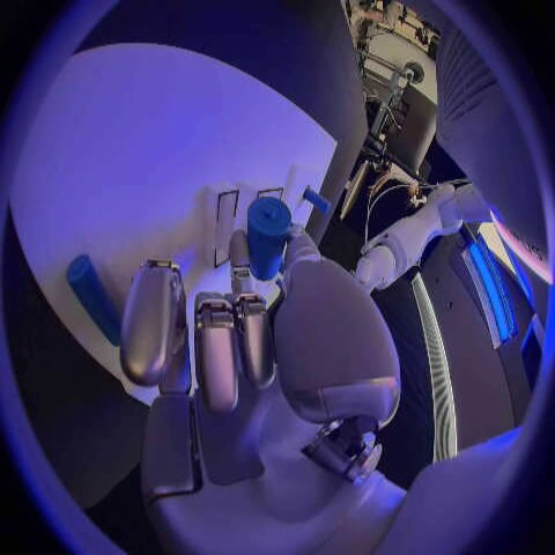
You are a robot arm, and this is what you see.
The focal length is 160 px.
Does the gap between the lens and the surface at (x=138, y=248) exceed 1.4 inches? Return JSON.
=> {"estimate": true}
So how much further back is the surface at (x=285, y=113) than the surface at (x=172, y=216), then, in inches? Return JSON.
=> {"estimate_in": 1.1}
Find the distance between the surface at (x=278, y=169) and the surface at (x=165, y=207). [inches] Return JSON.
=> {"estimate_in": 4.5}
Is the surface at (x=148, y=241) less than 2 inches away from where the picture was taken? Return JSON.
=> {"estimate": false}
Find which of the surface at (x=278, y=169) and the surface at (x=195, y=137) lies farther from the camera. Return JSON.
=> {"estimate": "surface at (x=278, y=169)"}
